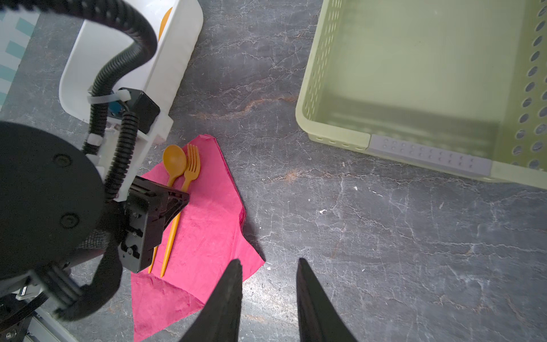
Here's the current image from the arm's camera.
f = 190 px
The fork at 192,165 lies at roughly 277mm from the camera.
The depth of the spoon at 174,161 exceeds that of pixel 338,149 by 37mm.
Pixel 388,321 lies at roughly 203mm from the camera.
